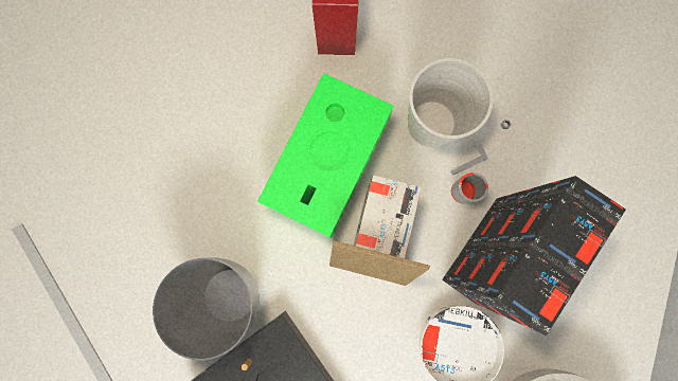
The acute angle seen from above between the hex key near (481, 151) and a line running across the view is 25°.
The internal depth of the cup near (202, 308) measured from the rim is 0.093 meters.
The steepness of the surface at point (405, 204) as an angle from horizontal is 0°.
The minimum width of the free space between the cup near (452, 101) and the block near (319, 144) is 0.015 meters.
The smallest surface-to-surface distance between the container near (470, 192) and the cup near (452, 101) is 0.038 meters.
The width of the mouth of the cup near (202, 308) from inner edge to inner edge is 0.087 meters.
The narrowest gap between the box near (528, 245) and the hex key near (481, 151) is 0.045 meters.
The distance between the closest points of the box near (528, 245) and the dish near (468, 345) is 0.005 meters.
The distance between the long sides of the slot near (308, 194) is 0.010 meters.
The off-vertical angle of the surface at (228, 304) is 90°.
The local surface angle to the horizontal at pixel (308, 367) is 1°.
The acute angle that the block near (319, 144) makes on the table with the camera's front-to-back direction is 29°.
